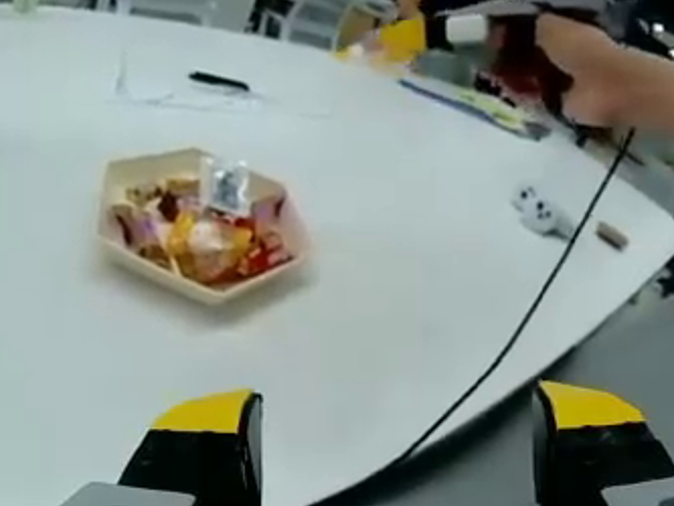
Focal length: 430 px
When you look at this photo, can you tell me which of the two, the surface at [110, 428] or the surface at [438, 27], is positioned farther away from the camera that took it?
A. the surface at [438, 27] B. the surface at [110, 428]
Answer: A. the surface at [438, 27]
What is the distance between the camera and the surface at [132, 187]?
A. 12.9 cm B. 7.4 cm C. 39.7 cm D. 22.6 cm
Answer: C. 39.7 cm
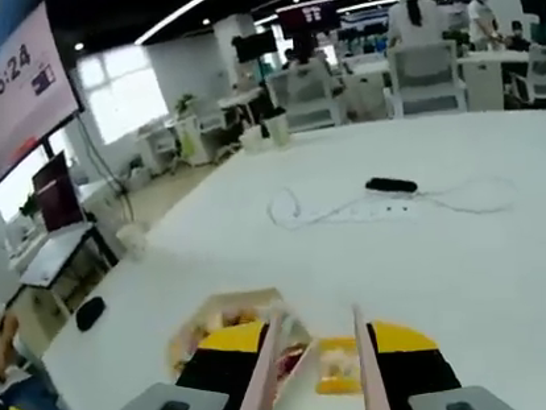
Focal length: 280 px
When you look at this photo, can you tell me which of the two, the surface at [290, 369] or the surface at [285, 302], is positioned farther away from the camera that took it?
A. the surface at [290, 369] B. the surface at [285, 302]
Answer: B. the surface at [285, 302]
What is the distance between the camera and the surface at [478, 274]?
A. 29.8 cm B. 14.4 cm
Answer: A. 29.8 cm
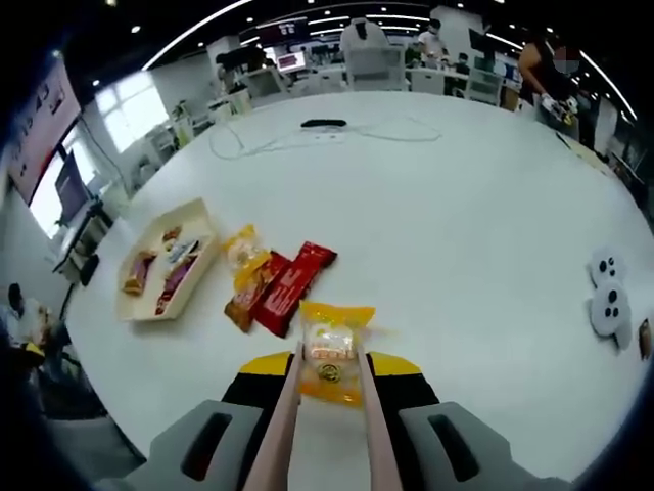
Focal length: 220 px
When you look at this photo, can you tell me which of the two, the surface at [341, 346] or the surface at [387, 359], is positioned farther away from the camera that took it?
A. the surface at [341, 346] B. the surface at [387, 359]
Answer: A. the surface at [341, 346]
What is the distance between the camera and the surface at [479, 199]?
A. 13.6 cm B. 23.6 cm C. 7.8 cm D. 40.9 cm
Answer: B. 23.6 cm
